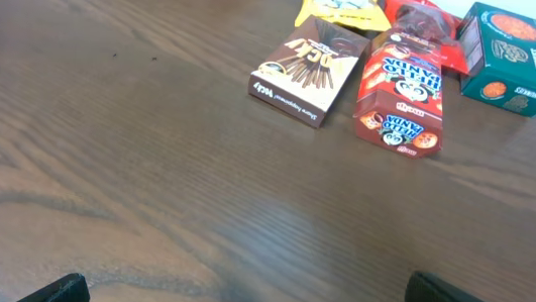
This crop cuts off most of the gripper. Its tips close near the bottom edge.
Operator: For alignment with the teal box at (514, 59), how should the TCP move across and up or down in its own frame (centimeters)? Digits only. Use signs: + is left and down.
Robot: -28.7, -4.3
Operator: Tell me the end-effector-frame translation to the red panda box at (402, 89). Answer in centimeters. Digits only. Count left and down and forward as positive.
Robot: -13.7, -2.4, 21.8
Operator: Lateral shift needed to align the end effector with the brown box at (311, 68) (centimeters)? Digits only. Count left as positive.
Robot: -6.3
